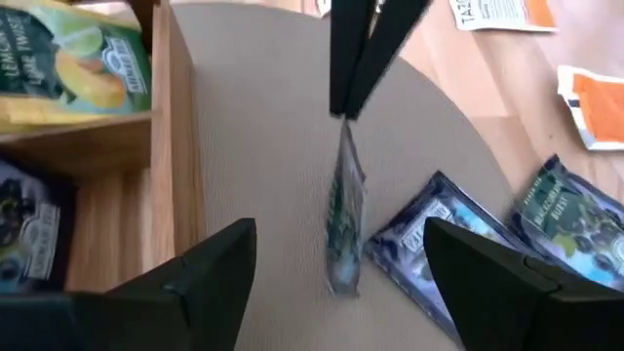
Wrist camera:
With x increasing rightward, is the step dx from the wooden tray at (129, 156) to the image centre positive?
=> yes
To separate the dark packet at (566, 215) from the gripper, is it good advice to move the dark packet at (566, 215) toward the camera image's left?
=> no
Suppose the image is cut down the middle and the two halves trade places. Would the part of the wooden tray at (129, 156) then sit in the left-hand half?
=> no
